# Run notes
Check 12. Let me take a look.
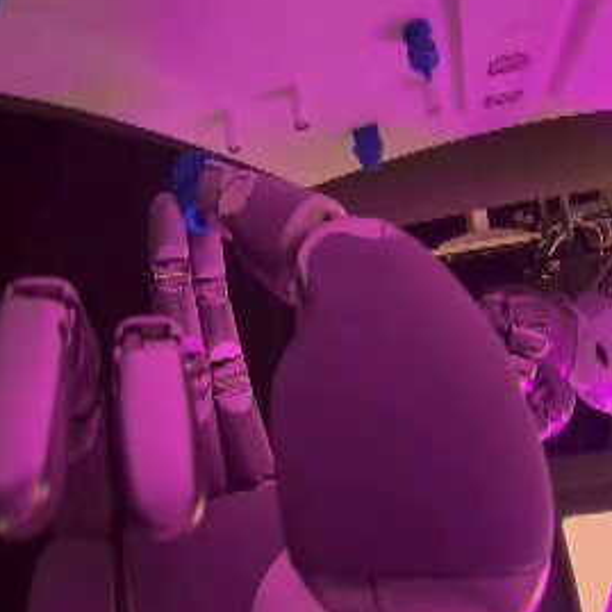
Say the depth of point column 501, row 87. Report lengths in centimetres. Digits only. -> 14.6
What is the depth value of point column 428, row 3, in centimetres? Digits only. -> 9.8
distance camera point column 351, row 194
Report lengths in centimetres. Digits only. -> 36.5
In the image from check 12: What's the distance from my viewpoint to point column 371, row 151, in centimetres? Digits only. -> 20.2
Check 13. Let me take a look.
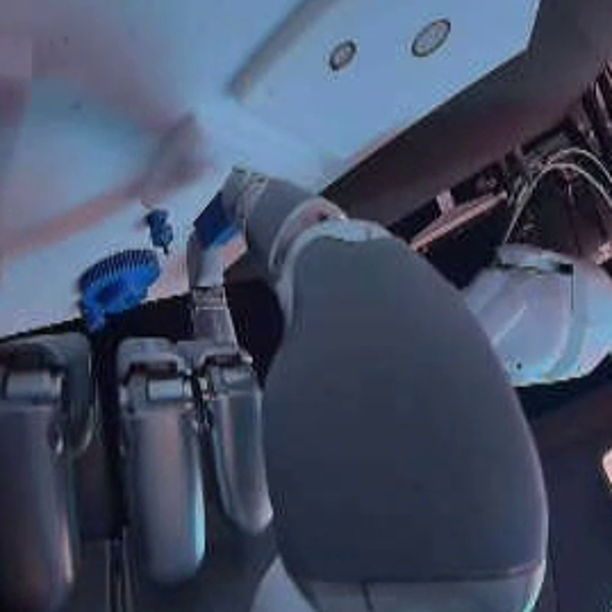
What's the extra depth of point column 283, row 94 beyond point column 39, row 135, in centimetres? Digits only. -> 4.5
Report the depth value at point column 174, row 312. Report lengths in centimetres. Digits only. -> 34.9
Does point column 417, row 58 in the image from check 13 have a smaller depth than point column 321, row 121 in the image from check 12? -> Yes
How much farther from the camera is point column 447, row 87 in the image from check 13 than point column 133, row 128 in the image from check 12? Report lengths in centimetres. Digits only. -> 3.6
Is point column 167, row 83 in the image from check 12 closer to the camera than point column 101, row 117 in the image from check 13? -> No
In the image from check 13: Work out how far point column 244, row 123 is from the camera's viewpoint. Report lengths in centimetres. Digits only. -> 13.1
